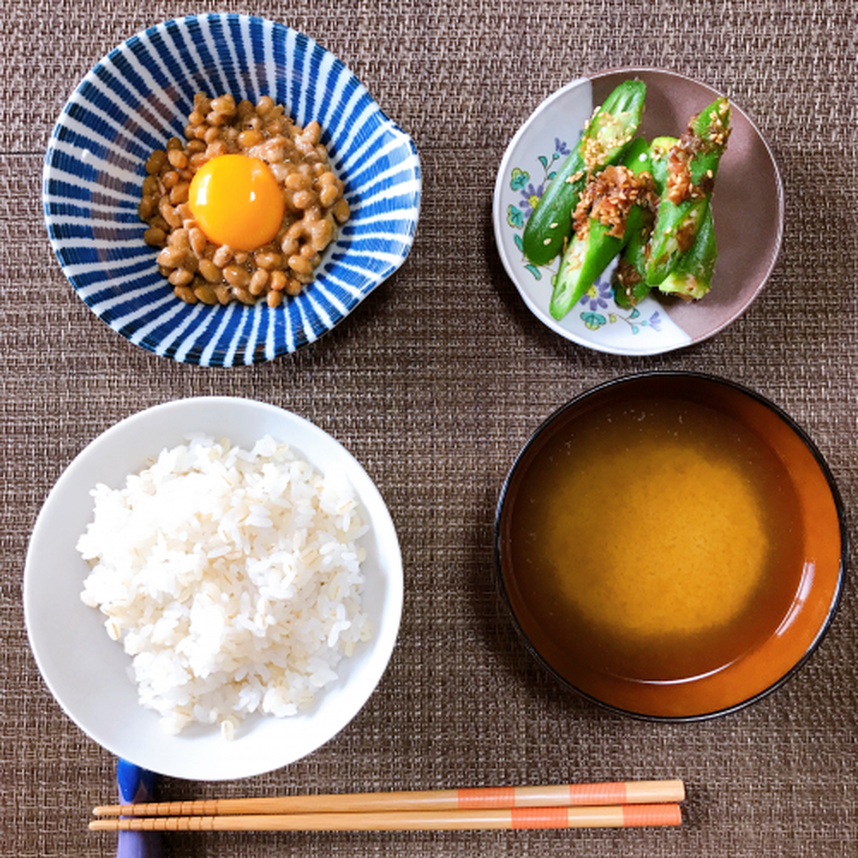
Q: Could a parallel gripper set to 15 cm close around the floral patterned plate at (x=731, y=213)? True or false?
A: true
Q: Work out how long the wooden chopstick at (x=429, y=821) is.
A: 21.8 cm
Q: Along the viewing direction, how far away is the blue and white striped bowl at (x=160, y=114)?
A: 38.4 cm
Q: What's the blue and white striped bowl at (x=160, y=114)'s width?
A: 13.2 cm
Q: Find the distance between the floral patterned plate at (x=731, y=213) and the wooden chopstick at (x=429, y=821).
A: 25.4 cm
